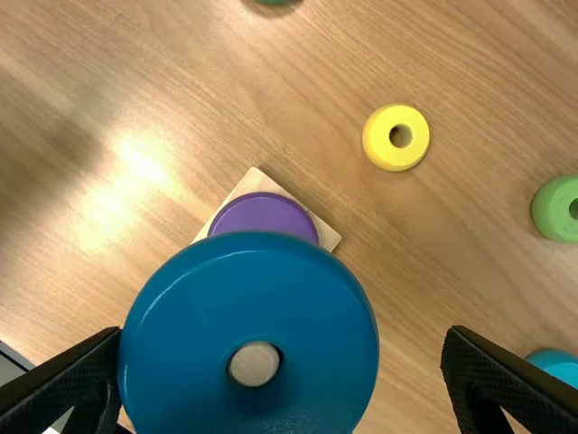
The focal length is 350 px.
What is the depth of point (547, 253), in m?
0.28
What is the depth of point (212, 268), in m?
0.08
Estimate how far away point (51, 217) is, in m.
0.27
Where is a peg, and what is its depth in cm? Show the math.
Location: (255, 364)
Edges: (237, 382), (272, 346)
Size in the image = √((272 - 237)² + (382 - 346)²) = 50 px
Actual size ≈ 1.2 cm
Depth = focal length × actual size / size in the image = 350 × 1.2 / 50 = 8.4 cm
